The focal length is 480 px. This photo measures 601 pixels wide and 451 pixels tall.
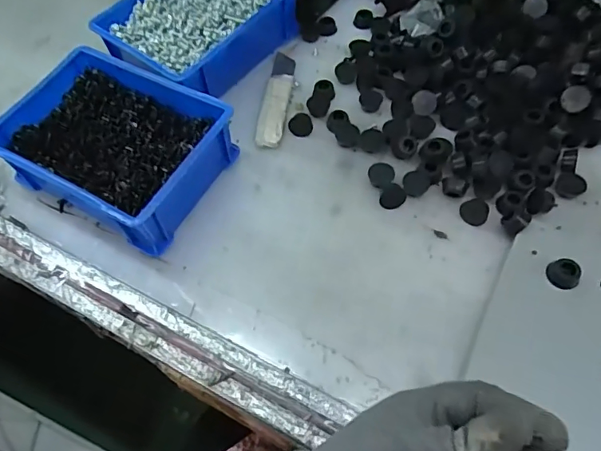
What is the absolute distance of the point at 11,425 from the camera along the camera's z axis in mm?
907

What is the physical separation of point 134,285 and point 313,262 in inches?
6.32

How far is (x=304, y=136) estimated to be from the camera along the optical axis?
0.493 metres

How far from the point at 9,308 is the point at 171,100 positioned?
2.787 ft

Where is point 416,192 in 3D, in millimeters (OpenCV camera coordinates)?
(109, -31, 453)

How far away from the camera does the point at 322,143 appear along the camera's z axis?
0.490 m

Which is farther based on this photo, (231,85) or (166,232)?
(231,85)

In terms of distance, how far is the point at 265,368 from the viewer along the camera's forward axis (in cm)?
37.9

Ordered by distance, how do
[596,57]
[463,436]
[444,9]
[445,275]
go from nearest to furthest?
1. [463,436]
2. [445,275]
3. [596,57]
4. [444,9]

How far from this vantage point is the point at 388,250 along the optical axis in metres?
0.431

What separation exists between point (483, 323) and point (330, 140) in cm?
22.9

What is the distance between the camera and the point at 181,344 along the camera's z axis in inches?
15.44

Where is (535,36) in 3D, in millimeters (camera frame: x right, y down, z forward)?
(246, -198, 506)

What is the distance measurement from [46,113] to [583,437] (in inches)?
21.13

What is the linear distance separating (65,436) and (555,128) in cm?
96.5

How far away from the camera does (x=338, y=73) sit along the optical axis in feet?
1.727

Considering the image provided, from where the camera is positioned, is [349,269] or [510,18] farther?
[510,18]

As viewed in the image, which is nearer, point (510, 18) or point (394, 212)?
point (394, 212)

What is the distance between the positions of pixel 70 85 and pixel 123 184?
0.149 meters

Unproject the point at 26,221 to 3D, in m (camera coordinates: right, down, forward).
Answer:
(-0.267, -0.004, 0.461)

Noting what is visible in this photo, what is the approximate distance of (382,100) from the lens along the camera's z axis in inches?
19.86

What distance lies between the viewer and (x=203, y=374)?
37.8 centimetres

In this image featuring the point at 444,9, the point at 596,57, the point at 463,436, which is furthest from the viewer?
the point at 444,9
